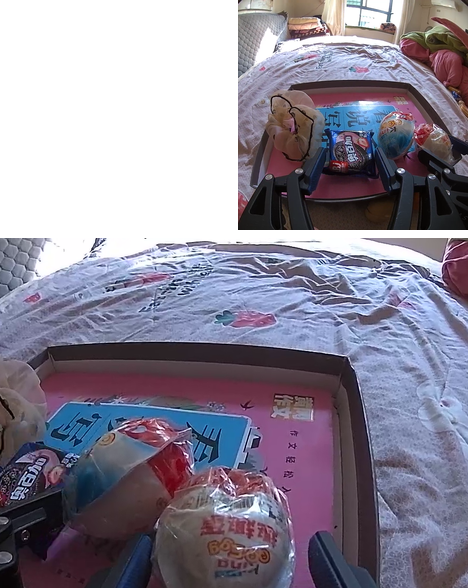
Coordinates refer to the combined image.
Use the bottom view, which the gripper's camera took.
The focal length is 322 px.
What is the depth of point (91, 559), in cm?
14.7
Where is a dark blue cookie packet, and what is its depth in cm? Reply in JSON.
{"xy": [27, 479], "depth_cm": 15.4}
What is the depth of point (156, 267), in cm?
57.8
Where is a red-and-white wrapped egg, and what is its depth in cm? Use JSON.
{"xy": [231, 550], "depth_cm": 9.5}
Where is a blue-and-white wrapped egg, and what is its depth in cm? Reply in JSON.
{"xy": [127, 477], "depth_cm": 12.6}
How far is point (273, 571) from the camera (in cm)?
9.7
